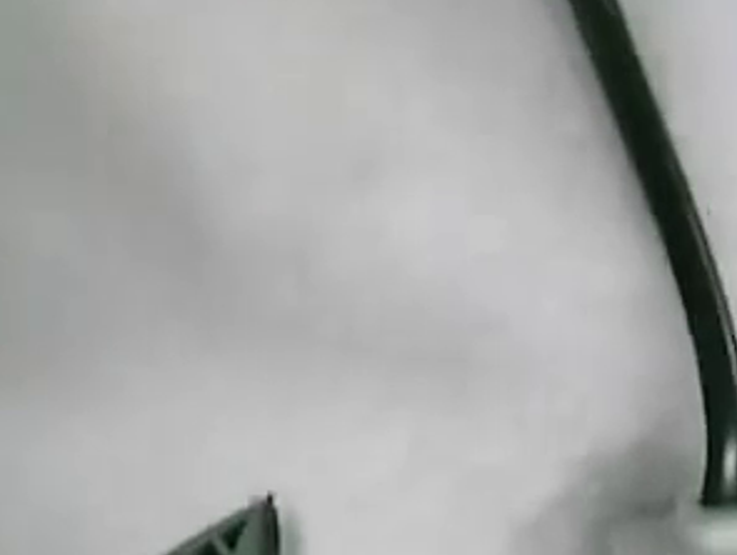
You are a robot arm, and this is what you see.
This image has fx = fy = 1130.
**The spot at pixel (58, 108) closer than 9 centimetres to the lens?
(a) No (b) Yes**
(a)

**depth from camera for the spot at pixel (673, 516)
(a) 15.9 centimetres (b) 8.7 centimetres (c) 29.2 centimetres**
(a)

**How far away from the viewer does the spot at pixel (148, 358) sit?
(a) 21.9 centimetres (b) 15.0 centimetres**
(b)

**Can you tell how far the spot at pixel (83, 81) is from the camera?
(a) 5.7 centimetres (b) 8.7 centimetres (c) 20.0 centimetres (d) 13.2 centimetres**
(d)

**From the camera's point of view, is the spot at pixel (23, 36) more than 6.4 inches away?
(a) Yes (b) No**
(b)

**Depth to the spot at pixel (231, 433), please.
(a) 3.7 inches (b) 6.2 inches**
(b)

